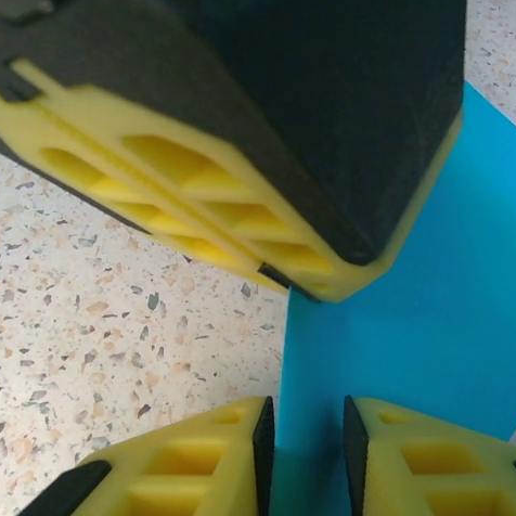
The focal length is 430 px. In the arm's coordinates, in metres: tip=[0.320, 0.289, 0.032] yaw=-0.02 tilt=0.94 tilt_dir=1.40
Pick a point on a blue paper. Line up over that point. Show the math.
Blue paper: at (456, 337)
Going straight down, the gripper lands at: (302, 421)
Offset right in the picture ≈ 0.049 m
Offset up in the picture ≈ 0.026 m
Picture right, in the arm's axes = (cos(yaw), sin(yaw)) = (cos(-0.02), sin(-0.02)) = (1.000, -0.020)
Picture up, in the arm's axes = (-sin(yaw), cos(yaw)) = (0.020, 1.000)
Move = offset right × picture right + offset up × picture up = 0.049 × (1.000, -0.020) + 0.026 × (0.020, 1.000) = (0.050, 0.025) m
Target = tip + move = (0.320, 0.289) + (0.050, 0.025) = (0.370, 0.314) m
Distance to move = √(0.050² + 0.025²) = 0.056 m
Lined up already (within 0.02 m)? 0.056 ≥ 0.02, so no
